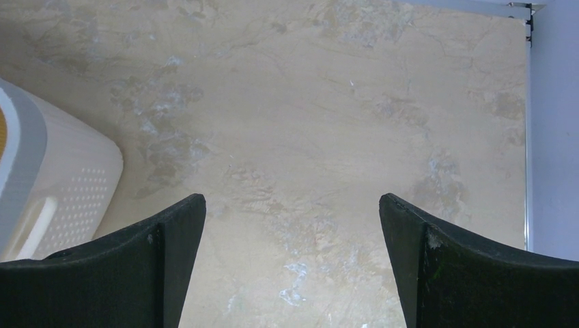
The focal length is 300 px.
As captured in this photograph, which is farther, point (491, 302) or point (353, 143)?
point (353, 143)

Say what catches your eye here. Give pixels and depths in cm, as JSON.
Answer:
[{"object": "table", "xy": [328, 115], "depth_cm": 43.3}]

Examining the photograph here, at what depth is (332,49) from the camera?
1.452 feet

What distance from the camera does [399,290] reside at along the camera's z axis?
126mm

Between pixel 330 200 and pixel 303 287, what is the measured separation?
126 mm

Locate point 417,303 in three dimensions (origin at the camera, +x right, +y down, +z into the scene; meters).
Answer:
(0.045, 0.050, 0.107)

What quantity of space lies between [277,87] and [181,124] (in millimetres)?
146

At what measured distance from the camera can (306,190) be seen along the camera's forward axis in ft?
1.380

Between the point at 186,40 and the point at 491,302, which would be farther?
the point at 186,40

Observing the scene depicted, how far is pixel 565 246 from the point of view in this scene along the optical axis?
438 millimetres

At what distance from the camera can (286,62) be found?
0.434m

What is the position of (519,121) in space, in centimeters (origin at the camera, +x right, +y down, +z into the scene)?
(35.9, -7.4, 46.4)

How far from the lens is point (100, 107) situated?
402 millimetres

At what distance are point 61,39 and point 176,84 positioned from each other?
0.169 m

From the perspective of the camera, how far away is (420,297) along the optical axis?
10.3 cm

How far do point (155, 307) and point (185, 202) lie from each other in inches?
1.74

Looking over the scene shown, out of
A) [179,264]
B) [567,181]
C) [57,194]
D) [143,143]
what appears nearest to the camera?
[179,264]

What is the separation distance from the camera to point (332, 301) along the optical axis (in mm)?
411
